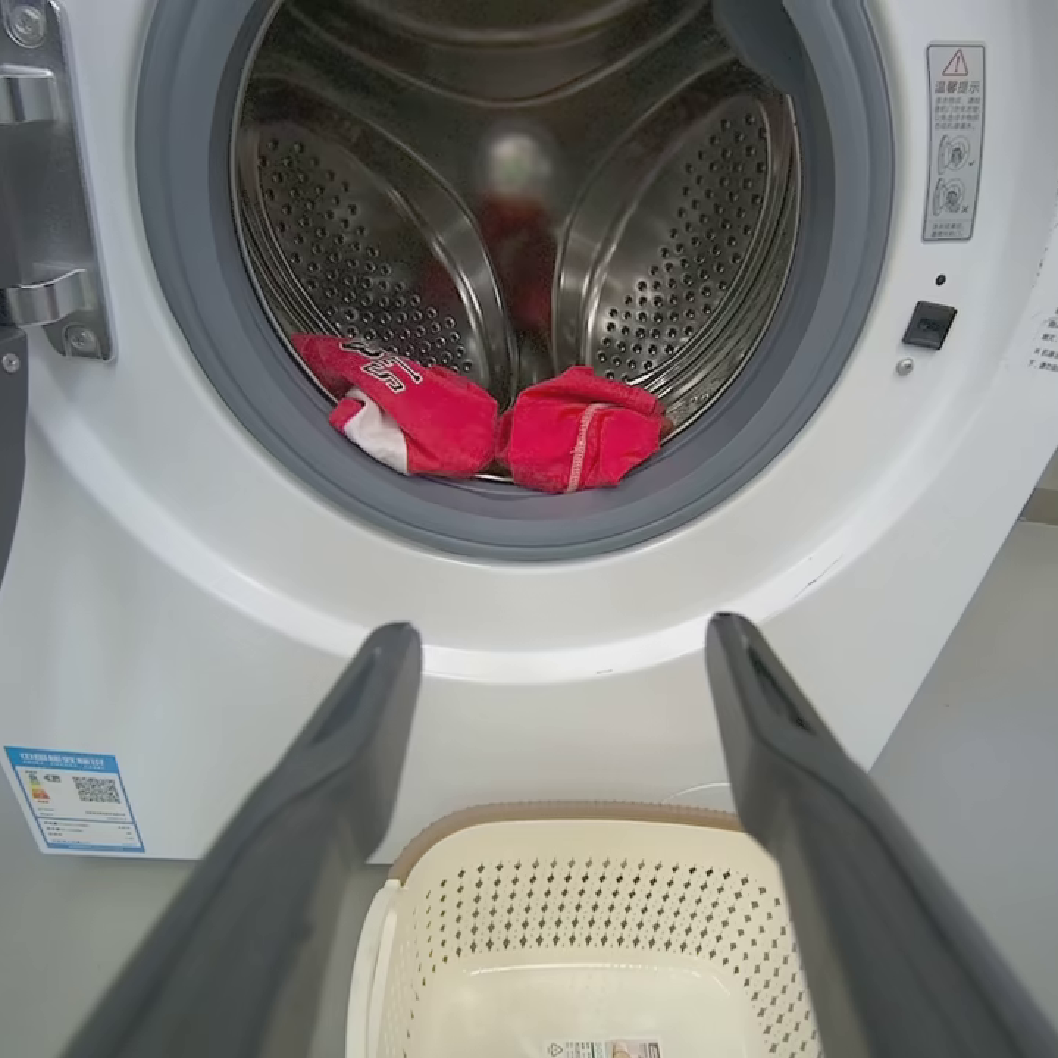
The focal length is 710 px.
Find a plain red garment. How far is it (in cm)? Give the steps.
Location: (581, 428)
Opposite edges: (500, 429), (663, 429)
Size in the image = 663 - 500 = 163 px
Real size: about 9.9 cm
Distance = focal length * real size / size in the image = 710 * 9.9 / 163 = 43.1 cm
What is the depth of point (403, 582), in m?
0.402
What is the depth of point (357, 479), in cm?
37.2
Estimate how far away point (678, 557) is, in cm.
41.2
